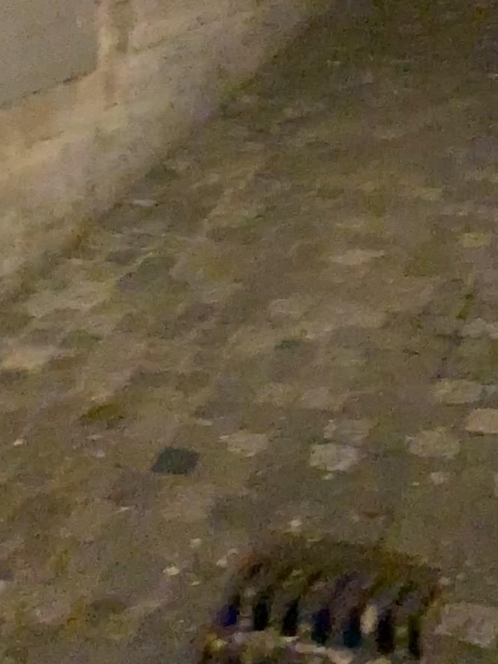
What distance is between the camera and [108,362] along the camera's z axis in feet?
9.57

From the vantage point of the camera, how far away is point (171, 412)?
2714mm

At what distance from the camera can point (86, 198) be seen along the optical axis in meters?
3.68

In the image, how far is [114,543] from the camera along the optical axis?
2.32 m

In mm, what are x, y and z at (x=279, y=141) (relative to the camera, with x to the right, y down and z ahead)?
(105, -681, 4265)

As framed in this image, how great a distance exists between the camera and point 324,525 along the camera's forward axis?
2364 mm

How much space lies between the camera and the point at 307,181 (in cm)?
393

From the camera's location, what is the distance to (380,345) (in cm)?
296

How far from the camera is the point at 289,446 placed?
2594mm

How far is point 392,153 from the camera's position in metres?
4.14
